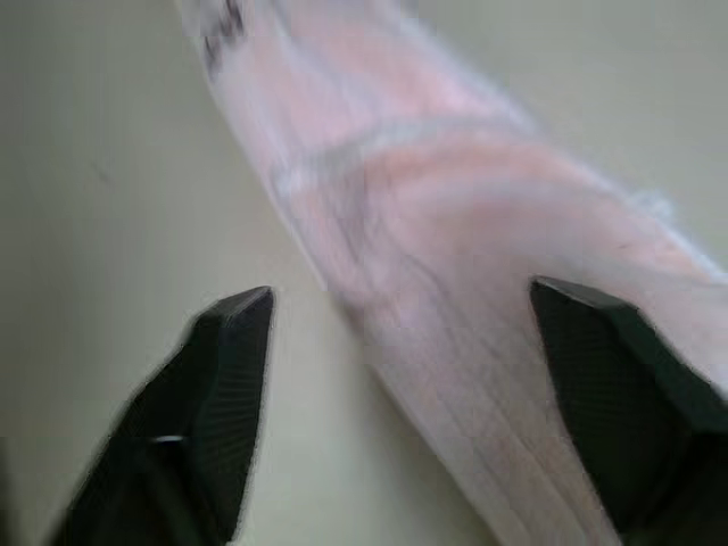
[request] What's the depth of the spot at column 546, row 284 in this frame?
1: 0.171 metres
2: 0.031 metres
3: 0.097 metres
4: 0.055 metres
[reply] 3
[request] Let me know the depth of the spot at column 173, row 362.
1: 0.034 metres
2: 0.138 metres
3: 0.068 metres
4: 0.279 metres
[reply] 3
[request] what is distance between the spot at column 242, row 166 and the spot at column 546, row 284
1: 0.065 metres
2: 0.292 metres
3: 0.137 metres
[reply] 3
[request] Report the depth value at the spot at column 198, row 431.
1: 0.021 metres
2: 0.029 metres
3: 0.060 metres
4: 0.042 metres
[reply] 3
